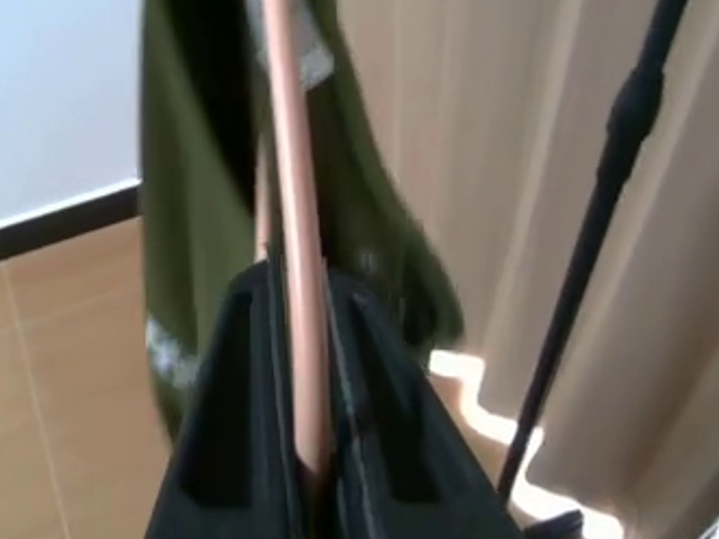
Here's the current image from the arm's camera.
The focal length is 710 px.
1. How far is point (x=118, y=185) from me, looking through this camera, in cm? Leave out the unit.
179.4
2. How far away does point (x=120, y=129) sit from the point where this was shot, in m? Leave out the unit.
1.710
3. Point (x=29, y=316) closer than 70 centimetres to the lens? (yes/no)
No.
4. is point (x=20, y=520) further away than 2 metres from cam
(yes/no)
No.
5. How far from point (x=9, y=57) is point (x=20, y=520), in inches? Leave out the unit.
38.4
